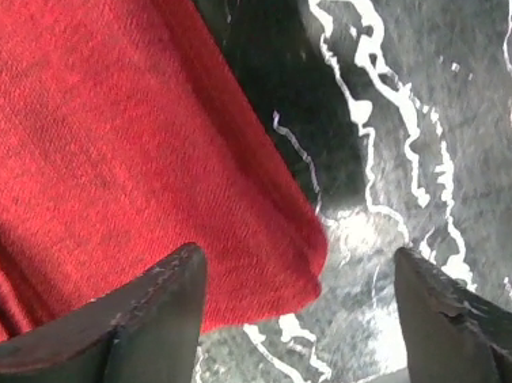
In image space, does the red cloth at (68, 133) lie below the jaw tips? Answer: no
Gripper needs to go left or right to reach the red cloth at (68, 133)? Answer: left
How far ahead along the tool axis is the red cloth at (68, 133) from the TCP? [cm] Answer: 2.9 cm
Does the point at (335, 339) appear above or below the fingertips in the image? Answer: below
